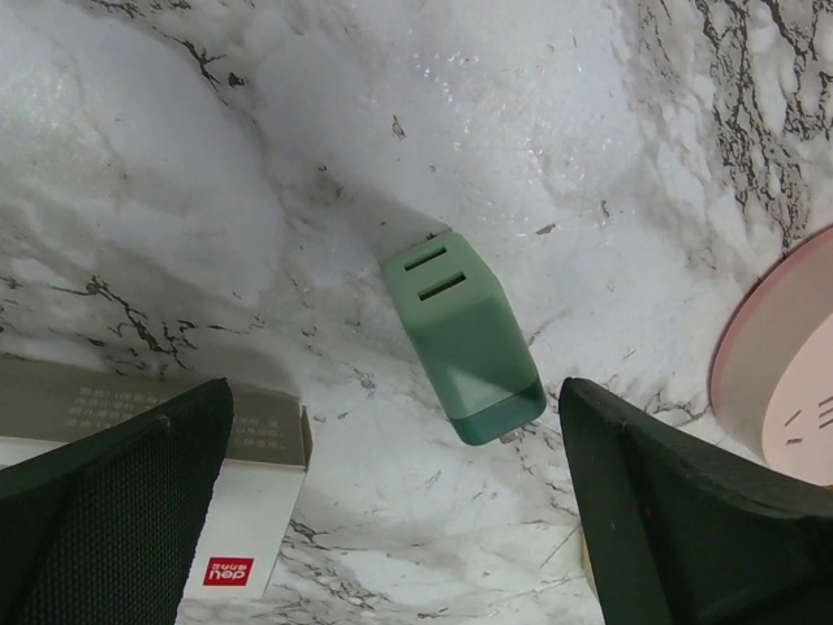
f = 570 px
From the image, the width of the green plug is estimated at 2.5 centimetres.
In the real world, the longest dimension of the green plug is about 5.7 centimetres.
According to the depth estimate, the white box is 15.1 centimetres from the camera.
